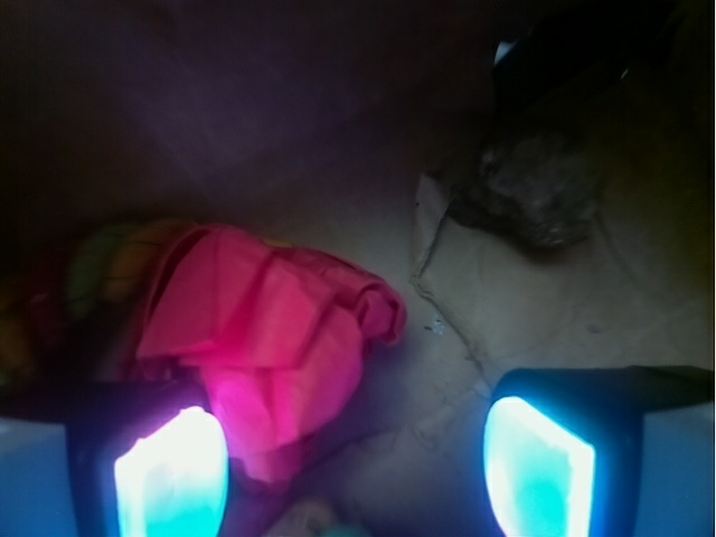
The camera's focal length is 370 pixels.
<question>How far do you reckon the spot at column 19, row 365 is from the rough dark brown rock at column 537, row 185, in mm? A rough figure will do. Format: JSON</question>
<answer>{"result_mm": 122}</answer>
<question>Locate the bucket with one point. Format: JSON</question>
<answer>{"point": null}</answer>
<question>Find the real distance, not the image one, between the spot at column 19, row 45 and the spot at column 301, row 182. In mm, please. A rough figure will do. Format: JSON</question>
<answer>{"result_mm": 68}</answer>
